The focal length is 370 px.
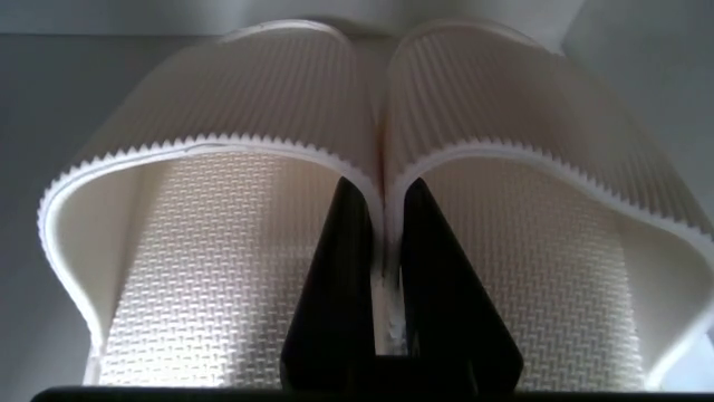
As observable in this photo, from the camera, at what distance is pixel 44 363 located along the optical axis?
157 millimetres

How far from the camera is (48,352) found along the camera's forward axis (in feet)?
0.524

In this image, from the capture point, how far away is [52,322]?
165 millimetres

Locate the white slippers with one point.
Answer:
(223, 278)

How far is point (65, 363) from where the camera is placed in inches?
6.15
